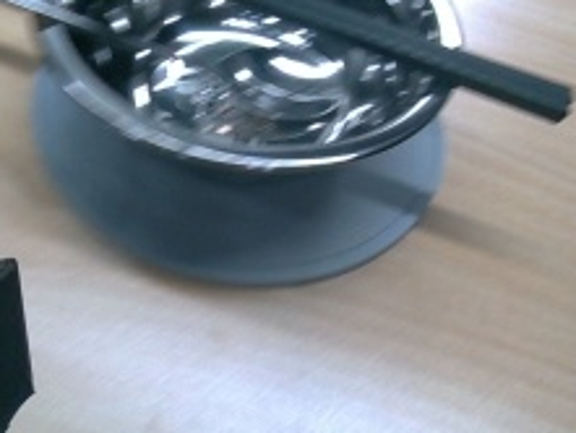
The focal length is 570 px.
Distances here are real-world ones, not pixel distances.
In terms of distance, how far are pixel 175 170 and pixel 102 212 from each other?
0.094 ft

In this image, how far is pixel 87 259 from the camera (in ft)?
0.579

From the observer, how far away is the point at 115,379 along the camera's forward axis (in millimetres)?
157

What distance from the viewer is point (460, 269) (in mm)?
201

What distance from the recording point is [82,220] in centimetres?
18.4

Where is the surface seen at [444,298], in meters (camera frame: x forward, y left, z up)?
(0.193, -0.052, -0.028)

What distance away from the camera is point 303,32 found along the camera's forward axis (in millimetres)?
226

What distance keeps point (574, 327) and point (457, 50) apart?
0.101 metres

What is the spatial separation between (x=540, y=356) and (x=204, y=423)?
11.1cm

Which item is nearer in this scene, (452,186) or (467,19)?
(452,186)

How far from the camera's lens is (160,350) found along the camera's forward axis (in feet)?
0.539

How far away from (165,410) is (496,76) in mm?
135

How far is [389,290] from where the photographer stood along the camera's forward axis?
0.191 meters

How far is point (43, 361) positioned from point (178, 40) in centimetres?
12.4

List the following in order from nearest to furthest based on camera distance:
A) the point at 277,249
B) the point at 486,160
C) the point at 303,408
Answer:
the point at 303,408
the point at 277,249
the point at 486,160

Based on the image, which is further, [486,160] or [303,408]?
[486,160]

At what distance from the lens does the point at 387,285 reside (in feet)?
0.629

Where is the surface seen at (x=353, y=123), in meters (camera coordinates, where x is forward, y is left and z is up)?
(0.203, -0.022, 0.032)

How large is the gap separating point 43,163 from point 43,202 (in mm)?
17

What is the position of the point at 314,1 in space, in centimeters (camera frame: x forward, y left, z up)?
(17.7, -0.8, 6.6)

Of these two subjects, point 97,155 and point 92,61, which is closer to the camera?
point 92,61

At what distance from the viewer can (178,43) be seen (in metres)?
0.211

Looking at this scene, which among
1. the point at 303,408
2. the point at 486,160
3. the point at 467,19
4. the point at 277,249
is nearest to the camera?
the point at 303,408
